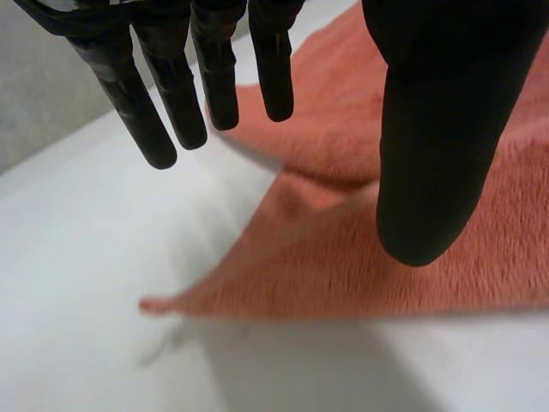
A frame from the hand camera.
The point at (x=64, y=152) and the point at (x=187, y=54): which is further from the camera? The point at (x=187, y=54)
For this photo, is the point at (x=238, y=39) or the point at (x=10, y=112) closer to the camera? The point at (x=10, y=112)
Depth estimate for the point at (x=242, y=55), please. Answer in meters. 0.599 m
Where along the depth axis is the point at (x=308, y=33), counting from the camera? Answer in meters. 0.553 m
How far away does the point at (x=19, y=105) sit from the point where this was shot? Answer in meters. 0.572 m
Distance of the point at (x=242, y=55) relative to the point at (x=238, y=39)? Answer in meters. 0.096 m
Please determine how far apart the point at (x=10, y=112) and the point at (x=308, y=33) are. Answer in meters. 0.523 m
